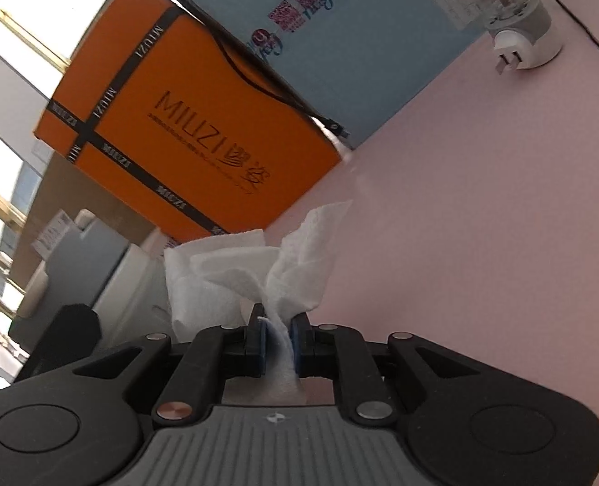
Query: Depth estimate for the crumpled white paper towel at <247, 273>, please. (Unit: metres)
Result: 0.127 m, roughly.
Query: Depth estimate for the point at <530, 351>, please. (Unit: metres)
Result: 0.105 m, roughly.
Query: Depth estimate for the pink table at <489, 222>, please. (Unit: metres)
Result: 0.159 m, roughly.
Query: Depth estimate for the point at <14, 94>, please. (Unit: metres)
Result: 1.308 m, roughly.
Query: Depth estimate for the container at <102, 263>, please. (Unit: metres)
Result: 0.124 m, roughly.
Query: Depth estimate for the point at <344, 189>, please. (Unit: metres)
Result: 0.306 m, roughly.
Query: Depth order question: does the point at <272, 290> come after the point at <73, 365> going away from the camera?
Result: yes
